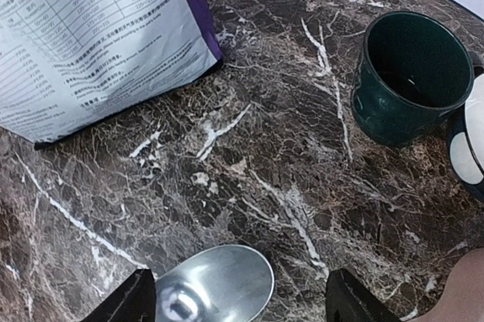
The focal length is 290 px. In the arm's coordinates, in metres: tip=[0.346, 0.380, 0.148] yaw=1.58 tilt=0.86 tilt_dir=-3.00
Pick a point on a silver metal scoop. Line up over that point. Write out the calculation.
Silver metal scoop: at (218, 289)
Going straight down, the gripper lands at: (259, 273)
Offset right in the picture ≈ -0.025 m
Offset up in the picture ≈ -0.010 m
Picture right, in the arm's axes = (cos(yaw), sin(yaw)) = (cos(1.58), sin(1.58)) = (-0.009, 1.000)
Picture up, in the arm's axes = (-sin(yaw), cos(yaw)) = (-1.000, -0.009)
Move = offset right · picture right + offset up · picture up = -0.025 · (-0.009, 1.000) + (-0.010) · (-1.000, -0.009) = (0.010, -0.025) m
Goal = tip + move = (0.346, 0.380) + (0.010, -0.025) = (0.356, 0.355) m
Length of the move = √(0.010² + (-0.025)²) = 0.027 m
Lined up already (within 0.02 m)? 0.027 ≥ 0.02, so no
